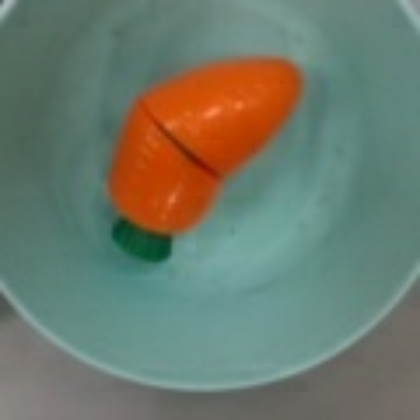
- Which direction on screen, down or up, brings the toy carrot to the teal bowl located at (309, 250)?
- down
- in this photo, which way does the teal bowl located at (309, 250) have to slide to end up at the toy carrot: right or left?
- left
- Given a 1 cm finger opening, is the toy carrot too wide? Write 1 for yes and 0 for no.
- 1
